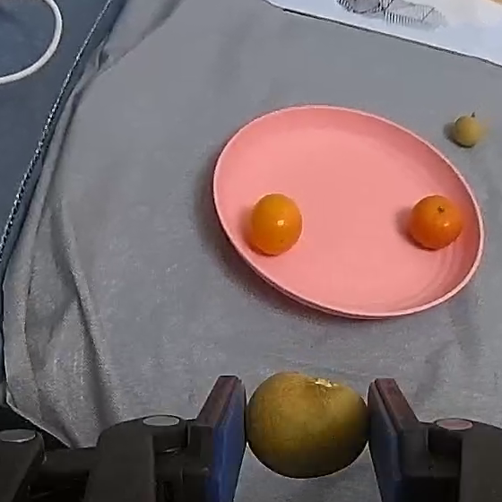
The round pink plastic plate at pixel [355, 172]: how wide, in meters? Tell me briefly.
Probably around 0.200 m.

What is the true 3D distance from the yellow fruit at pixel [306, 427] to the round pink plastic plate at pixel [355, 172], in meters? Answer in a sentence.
They're about 0.403 m apart.

